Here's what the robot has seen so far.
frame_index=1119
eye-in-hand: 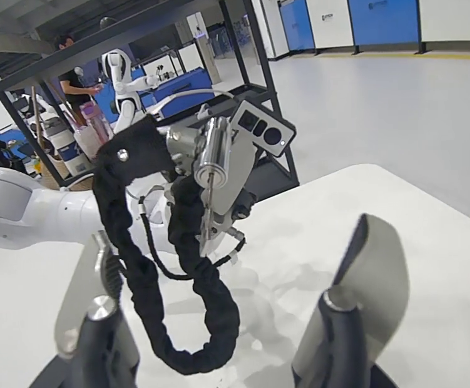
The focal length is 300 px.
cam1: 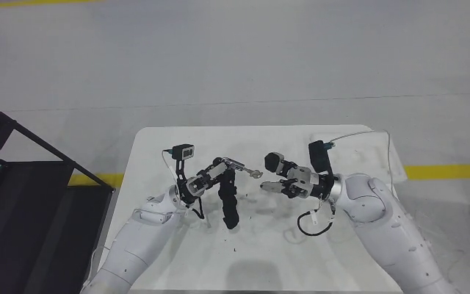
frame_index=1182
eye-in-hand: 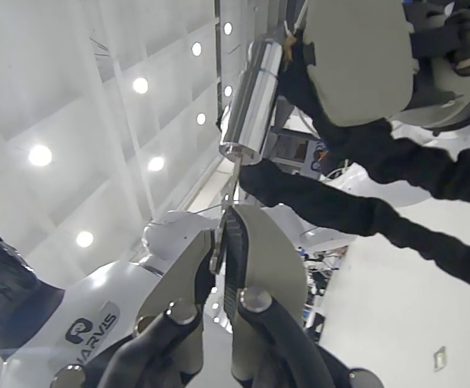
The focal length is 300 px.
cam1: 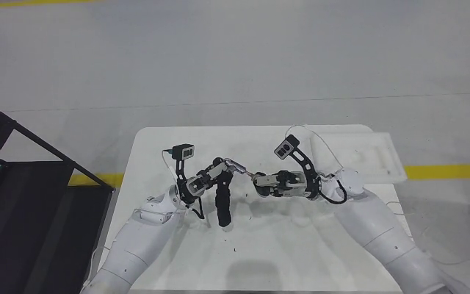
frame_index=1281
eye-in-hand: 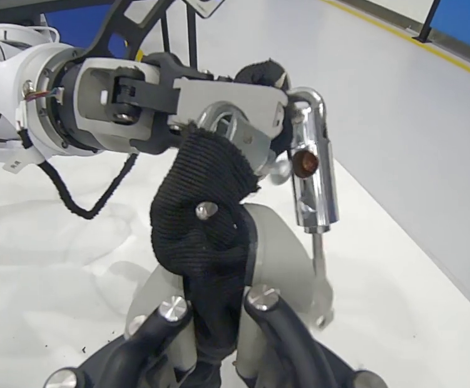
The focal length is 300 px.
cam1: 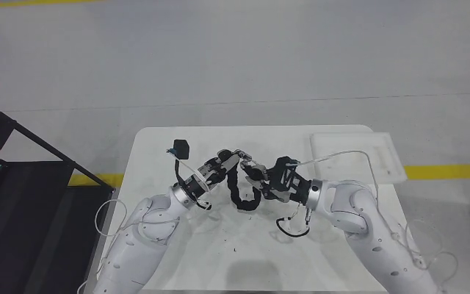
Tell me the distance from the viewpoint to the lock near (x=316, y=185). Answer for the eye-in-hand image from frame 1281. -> 127 mm
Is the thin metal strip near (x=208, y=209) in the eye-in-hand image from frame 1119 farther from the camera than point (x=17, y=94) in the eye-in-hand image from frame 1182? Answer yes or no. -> no
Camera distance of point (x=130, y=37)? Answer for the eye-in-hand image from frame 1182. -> 4210 mm
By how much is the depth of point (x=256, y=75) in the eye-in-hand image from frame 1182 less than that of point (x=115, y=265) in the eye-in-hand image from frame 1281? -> 258 mm
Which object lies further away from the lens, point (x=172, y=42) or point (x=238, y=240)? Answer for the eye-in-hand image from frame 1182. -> point (x=172, y=42)
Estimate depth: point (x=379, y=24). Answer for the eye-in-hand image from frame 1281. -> 3430 mm
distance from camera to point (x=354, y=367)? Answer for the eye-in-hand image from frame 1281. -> 306 mm
